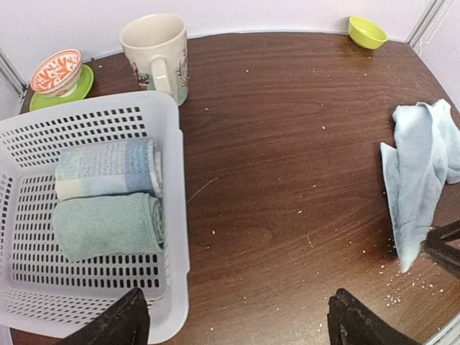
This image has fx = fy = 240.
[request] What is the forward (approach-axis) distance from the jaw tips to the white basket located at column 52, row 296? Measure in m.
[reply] 0.081 m
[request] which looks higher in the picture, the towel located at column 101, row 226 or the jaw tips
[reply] The towel located at column 101, row 226
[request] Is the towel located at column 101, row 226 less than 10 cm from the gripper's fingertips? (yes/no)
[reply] No
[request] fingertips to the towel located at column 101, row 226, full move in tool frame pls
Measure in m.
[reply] 0.149 m left, then 0.055 m down, then 0.127 m forward
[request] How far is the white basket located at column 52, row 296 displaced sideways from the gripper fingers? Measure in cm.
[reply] 24.4 cm left
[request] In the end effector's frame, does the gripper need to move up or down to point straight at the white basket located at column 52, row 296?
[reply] Down
